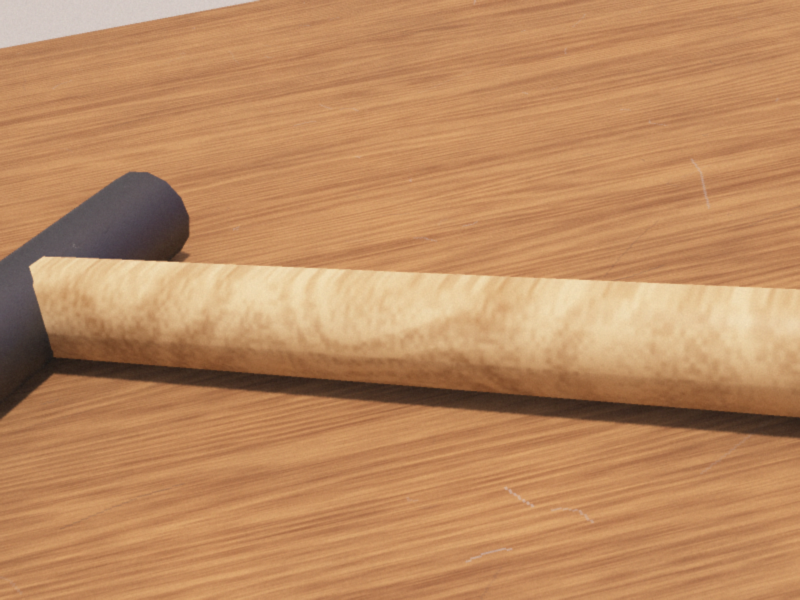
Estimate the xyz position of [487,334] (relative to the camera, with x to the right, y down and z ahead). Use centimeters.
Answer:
(1.8, 0.7, 26.2)

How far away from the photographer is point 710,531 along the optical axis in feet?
0.744

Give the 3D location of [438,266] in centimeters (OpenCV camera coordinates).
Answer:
(1.0, -0.9, 34.0)

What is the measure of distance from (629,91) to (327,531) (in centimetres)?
25.0

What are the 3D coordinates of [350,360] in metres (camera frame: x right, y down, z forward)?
(-0.011, 0.013, 0.277)

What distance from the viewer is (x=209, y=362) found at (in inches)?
11.57

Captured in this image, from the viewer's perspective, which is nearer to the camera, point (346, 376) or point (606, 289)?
point (606, 289)

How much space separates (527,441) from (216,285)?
0.261 feet

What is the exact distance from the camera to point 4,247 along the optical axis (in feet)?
1.301

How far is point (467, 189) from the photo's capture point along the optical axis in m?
0.385

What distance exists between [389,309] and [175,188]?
171mm

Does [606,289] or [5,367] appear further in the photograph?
[5,367]

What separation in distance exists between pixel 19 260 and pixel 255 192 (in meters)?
0.108

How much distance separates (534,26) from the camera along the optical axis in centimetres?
53.6

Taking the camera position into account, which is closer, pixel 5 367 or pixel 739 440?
pixel 739 440

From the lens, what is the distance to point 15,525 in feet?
0.851

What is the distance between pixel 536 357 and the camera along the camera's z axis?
0.850 ft

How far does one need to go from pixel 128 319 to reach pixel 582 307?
106 mm

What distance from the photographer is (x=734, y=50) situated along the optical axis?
1.538 ft

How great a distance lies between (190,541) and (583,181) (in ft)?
0.593

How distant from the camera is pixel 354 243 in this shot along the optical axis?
1.186ft
